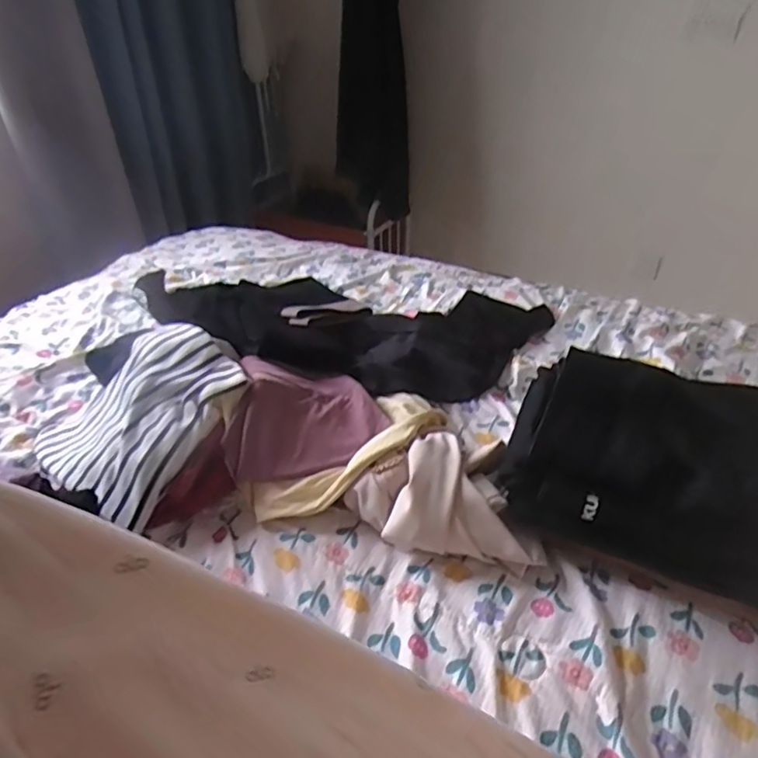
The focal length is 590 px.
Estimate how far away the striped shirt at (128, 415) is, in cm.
80.3
